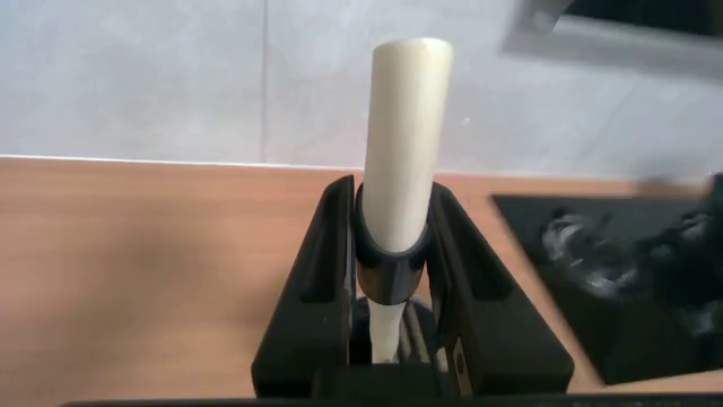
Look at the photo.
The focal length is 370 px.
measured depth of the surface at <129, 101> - 64.8 cm
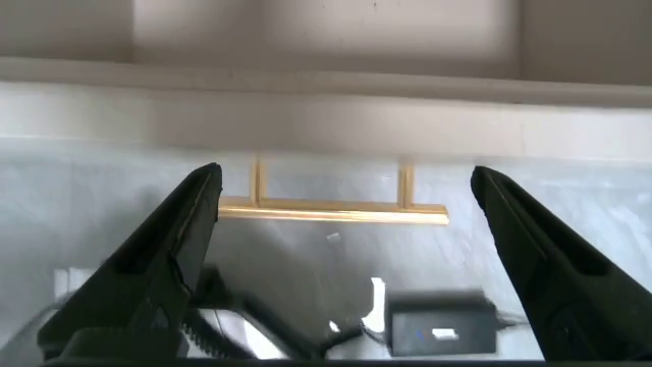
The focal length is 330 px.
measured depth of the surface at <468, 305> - 65.2 cm
